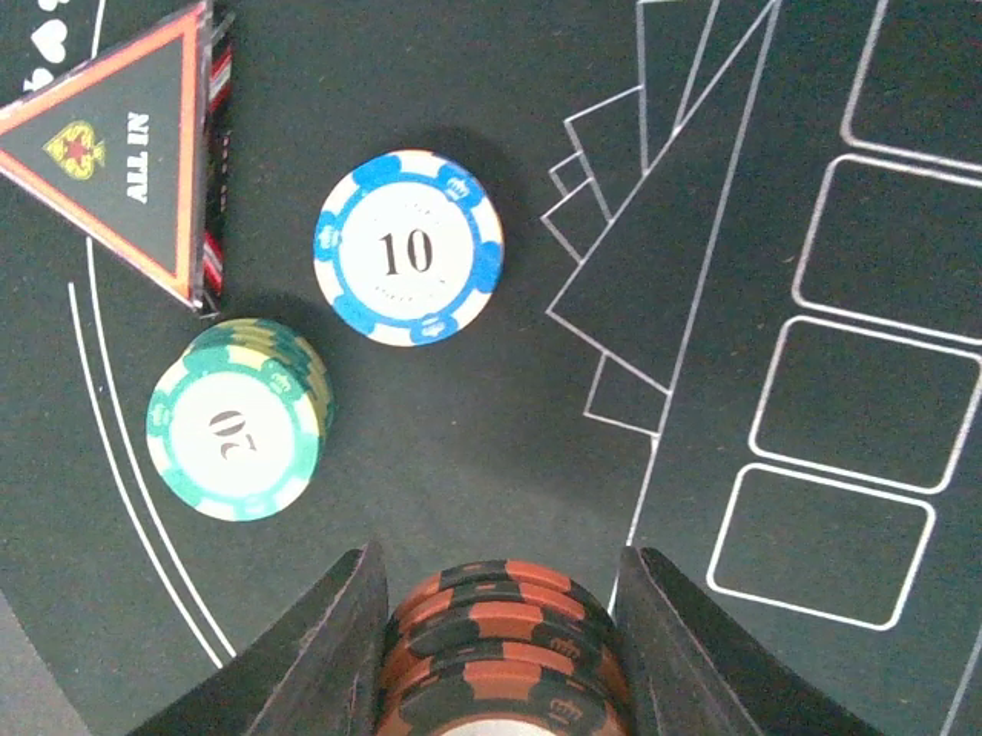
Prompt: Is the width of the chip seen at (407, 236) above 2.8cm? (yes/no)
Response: Yes

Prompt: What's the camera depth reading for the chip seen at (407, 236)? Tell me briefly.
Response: Depth: 12.5cm.

